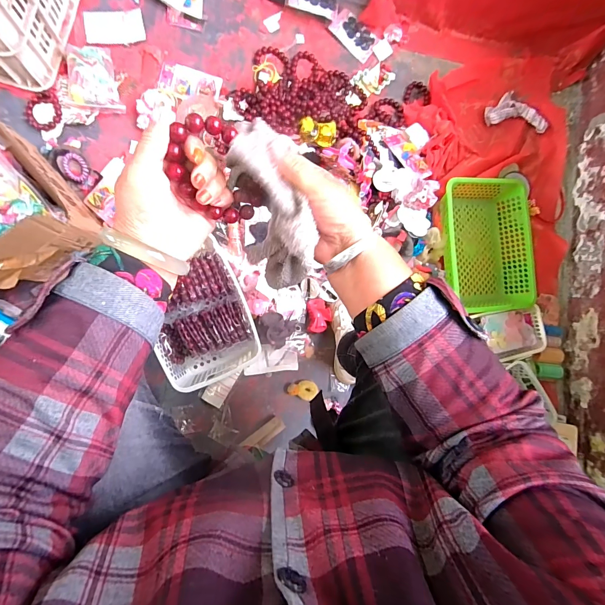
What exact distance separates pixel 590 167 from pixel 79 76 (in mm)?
1315

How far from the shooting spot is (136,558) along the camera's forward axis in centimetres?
21.4

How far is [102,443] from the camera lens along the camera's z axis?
0.833ft

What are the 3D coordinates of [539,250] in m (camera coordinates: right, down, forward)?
(0.681, -0.151, 0.941)

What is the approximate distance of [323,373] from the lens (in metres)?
0.810

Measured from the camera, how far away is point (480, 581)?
17.5 centimetres

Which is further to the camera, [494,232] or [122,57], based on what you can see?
[494,232]

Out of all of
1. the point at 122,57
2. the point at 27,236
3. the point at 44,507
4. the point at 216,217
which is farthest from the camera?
the point at 122,57

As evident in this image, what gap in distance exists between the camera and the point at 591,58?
0.942 metres

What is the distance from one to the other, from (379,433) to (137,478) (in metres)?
0.261

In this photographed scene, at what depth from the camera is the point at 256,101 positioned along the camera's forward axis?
0.747 m

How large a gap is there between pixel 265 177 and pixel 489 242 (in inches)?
33.73

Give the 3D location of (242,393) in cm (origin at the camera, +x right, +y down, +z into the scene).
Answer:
(-14.2, 21.3, 76.7)

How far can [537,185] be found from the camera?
0.960m

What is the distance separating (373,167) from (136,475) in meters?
0.754

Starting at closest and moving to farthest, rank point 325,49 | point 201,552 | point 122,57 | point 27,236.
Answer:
point 201,552 → point 27,236 → point 122,57 → point 325,49

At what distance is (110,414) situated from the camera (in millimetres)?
251

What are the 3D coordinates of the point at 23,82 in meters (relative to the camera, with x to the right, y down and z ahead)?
(-0.594, -0.469, 0.697)

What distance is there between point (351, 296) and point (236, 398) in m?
0.551

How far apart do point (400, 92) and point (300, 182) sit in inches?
31.73

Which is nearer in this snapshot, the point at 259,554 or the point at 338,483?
the point at 259,554

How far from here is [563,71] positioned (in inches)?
38.51

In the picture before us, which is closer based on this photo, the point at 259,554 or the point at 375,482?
the point at 259,554
